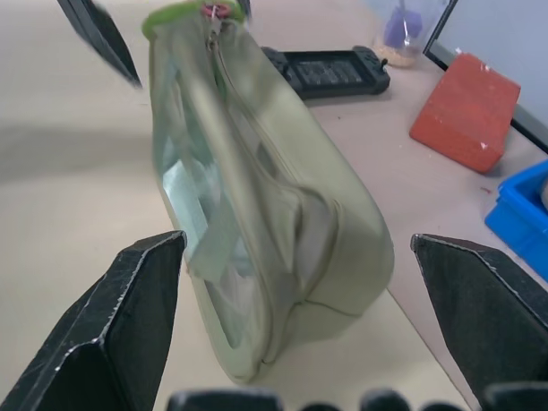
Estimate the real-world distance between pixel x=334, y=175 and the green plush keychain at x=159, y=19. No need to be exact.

About 164 millimetres

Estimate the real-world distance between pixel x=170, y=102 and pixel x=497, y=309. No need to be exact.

About 239 millimetres

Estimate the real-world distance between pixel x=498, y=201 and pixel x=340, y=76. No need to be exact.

About 268 millimetres

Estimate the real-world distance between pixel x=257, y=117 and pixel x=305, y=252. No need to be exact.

About 95 millimetres

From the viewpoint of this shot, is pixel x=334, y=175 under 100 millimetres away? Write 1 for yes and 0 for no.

0

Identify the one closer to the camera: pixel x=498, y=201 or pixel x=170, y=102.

Pixel x=170, y=102

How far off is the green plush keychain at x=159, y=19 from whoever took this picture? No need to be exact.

About 239 millimetres

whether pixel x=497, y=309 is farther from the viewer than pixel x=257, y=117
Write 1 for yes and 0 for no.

0

